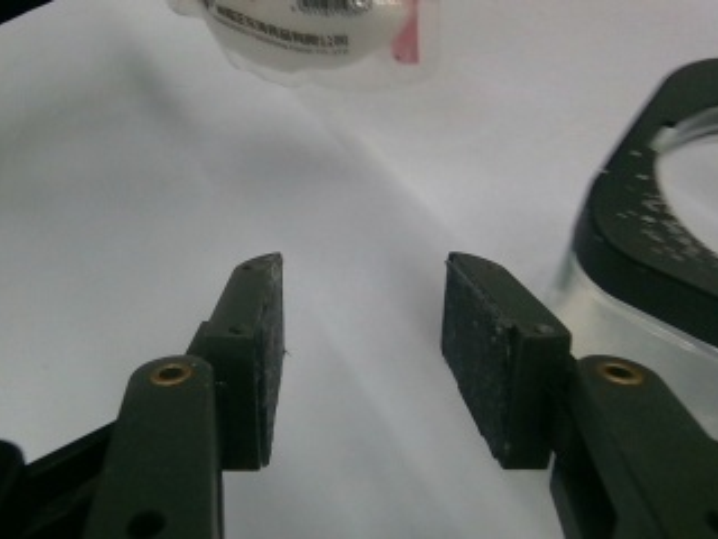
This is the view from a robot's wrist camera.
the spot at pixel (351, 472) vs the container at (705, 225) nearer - The spot at pixel (351, 472).
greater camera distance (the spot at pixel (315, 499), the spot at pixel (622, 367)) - The spot at pixel (315, 499).
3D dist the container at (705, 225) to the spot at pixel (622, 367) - 6.2 in.
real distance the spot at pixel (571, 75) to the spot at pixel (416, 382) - 7.1 in.
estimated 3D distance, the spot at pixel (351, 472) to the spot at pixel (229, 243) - 4.5 in.
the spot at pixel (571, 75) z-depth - 9.9 in.
